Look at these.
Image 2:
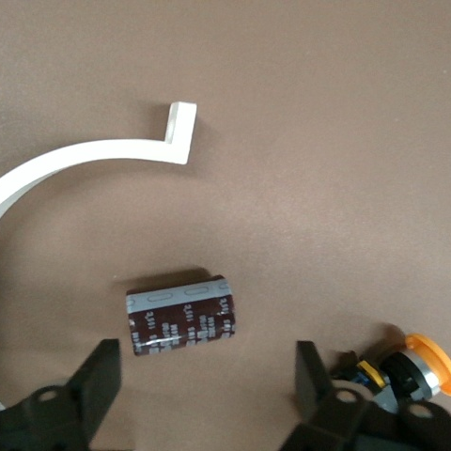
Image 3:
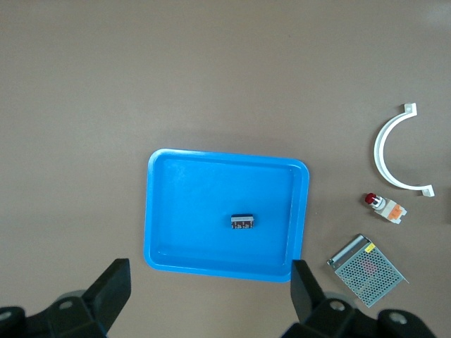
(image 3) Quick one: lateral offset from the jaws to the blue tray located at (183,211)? 88 mm left.
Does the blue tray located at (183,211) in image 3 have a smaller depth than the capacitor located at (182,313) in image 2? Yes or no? No.
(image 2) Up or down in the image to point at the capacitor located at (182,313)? Up.
